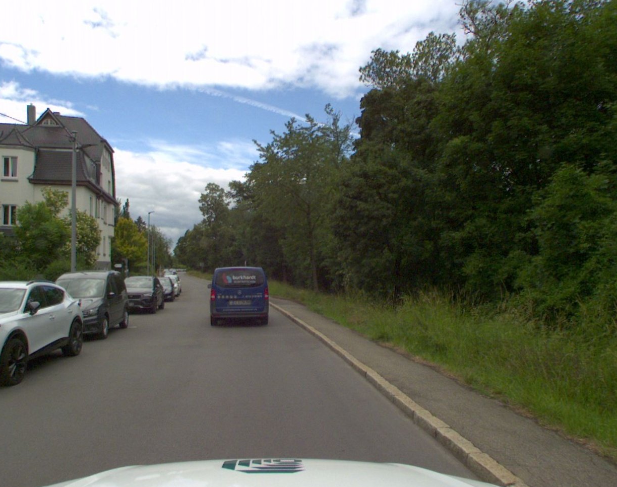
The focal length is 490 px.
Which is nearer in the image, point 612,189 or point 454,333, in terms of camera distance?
point 454,333

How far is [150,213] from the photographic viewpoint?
173ft

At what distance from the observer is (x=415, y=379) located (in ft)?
20.3

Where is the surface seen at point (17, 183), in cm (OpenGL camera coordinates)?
(-2392, 484, -3800)

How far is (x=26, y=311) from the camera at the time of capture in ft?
23.7

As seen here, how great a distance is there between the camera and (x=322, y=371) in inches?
270

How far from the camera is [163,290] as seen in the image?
2313 cm

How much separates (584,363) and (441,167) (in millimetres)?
14319

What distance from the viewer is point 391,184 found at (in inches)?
830

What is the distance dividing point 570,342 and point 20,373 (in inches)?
290

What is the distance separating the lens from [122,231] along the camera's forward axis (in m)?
70.3

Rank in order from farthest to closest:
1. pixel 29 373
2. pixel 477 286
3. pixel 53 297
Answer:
1. pixel 477 286
2. pixel 53 297
3. pixel 29 373

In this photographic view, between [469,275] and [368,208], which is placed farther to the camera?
[368,208]

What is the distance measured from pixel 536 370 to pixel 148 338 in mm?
7387

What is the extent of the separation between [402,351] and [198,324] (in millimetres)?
6900

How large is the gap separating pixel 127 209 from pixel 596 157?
6462 cm

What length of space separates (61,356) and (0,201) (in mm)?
32028

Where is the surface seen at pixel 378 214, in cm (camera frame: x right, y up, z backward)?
(274, 113, -2056)

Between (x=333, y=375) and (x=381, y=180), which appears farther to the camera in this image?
(x=381, y=180)

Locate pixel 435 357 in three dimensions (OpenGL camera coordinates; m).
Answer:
(2.10, -1.94, -8.50)

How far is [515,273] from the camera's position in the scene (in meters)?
16.2

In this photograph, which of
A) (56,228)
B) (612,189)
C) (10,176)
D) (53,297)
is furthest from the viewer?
(10,176)

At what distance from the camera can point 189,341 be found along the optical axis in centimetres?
972
